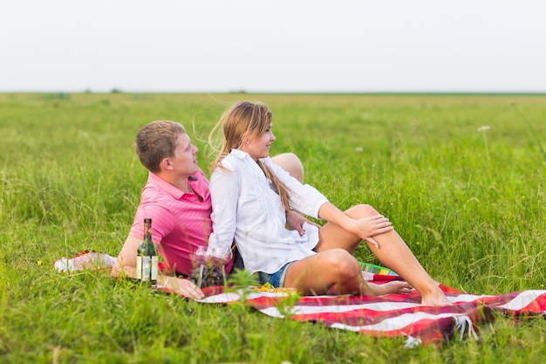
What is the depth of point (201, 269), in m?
4.074
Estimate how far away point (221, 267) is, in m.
4.070
